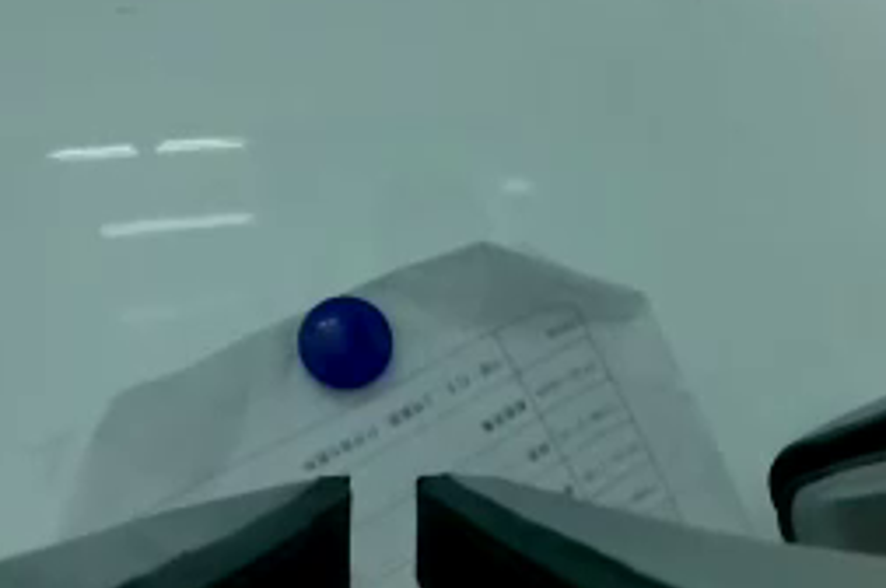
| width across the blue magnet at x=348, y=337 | 27 millimetres |
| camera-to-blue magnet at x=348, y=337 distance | 154 millimetres |
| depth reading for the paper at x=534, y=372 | 170 millimetres |
